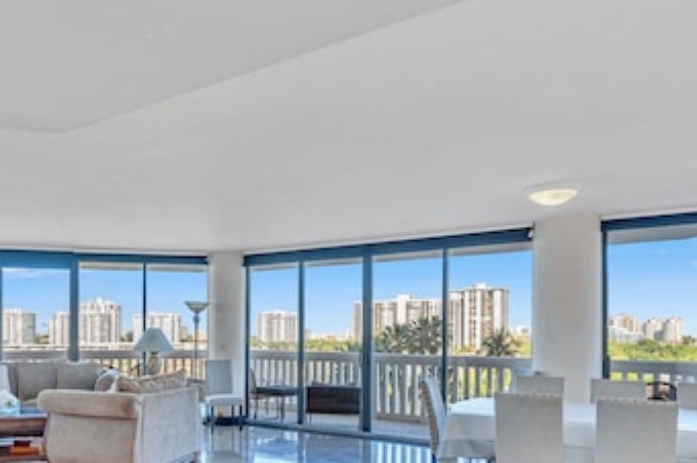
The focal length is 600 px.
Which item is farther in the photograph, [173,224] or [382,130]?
[173,224]

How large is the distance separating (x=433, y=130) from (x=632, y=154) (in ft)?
4.68

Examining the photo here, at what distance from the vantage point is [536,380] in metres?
5.08

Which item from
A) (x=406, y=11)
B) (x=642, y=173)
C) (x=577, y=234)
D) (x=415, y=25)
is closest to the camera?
(x=406, y=11)

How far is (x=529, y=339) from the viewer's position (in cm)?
661

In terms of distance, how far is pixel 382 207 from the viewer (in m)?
5.58

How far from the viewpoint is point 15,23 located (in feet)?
5.89

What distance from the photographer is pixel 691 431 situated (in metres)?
3.73

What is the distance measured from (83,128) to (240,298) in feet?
17.6

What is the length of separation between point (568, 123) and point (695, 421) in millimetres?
2233

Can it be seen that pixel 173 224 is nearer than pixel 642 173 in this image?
No

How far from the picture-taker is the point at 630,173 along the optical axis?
14.7 ft

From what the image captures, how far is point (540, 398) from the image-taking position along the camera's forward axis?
12.5 feet

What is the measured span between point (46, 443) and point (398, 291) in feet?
14.1

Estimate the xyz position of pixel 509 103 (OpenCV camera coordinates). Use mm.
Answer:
(744, -584, 3035)

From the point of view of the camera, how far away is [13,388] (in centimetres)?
663

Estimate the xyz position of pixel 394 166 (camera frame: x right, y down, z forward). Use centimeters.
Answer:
(29, -41, 418)

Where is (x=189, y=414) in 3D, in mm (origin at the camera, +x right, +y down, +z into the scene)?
(-1486, 1710, 5248)

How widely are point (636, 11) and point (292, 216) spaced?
400cm

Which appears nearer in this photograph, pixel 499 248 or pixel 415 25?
pixel 415 25

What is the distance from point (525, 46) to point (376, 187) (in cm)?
241

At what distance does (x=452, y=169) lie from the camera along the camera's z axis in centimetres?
428

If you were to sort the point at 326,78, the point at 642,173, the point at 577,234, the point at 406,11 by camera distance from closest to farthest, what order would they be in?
the point at 406,11
the point at 326,78
the point at 642,173
the point at 577,234
